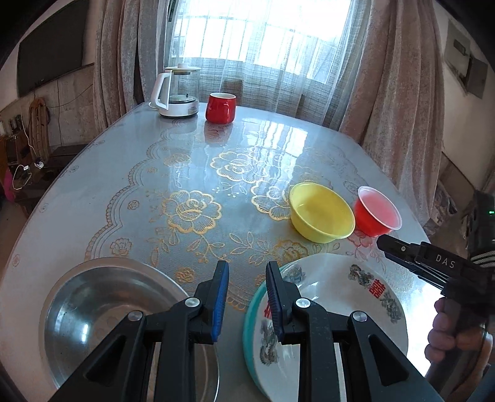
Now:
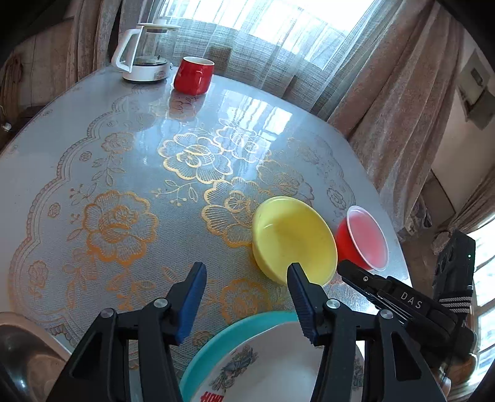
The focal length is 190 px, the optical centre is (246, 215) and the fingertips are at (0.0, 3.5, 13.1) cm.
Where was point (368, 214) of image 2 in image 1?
[376, 191]
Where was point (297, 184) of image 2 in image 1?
[318, 180]
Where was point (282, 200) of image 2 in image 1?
[306, 185]
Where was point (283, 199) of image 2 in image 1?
[307, 184]
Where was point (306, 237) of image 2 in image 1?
[330, 209]
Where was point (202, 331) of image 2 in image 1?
[261, 274]
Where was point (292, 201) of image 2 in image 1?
[314, 185]
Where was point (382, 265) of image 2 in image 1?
[396, 225]
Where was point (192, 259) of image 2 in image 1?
[250, 228]
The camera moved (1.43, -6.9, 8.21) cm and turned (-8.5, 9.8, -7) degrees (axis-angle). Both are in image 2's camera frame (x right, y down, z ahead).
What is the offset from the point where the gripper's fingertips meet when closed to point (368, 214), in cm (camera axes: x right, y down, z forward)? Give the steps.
In image 1: (376, 191)
Lens distortion: large, but it has little effect on this depth
With the camera's turn undone = (376, 191) rotated by (8.5, -9.8, 7) degrees = (339, 179)
Parallax in y = 179 - 214 = -35 px
Pixels from centre = 179 - 215 = -36 px
Depth = (focal length * move down - pixels from centre * move ahead) / parallax = (190 * (-6.9) - (-36) * 8.21) / (-35) = (-1311 - (-295.56)) / (-35) = -1015.44 / (-35) = 29.0 cm
Right of the camera ~ 21.8 cm
Down from the camera ~ -0.2 cm
From the fingertips = (right, down, depth) - fingertips = (21.8, -0.2, 29.0) - (0.0, 3.5, 13.1) = (21.8, -3.7, 15.9) cm
Would the fingertips close on that exact spot? no
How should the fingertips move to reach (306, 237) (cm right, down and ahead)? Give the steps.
In image 1: (330, 209)
Lens distortion: small
With the camera's turn undone = (330, 209) rotated by (8.5, -9.8, 7) degrees = (296, 190)
Parallax in y = 190 - 237 = -47 px
Pixels from centre = 190 - 215 = -25 px
Depth = (focal length * move down - pixels from centre * move ahead) / parallax = (190 * (-6.9) - (-25) * 8.21) / (-47) = (-1311 - (-205.25)) / (-47) = -1105.75 / (-47) = 23.5 cm
Right of the camera ~ 7.8 cm
Down from the camera ~ 2.7 cm
From the fingertips = (right, down, depth) - fingertips = (7.8, 2.7, 23.5) - (0.0, 3.5, 13.1) = (7.8, -0.8, 10.4) cm
Would the fingertips close on that exact spot? no
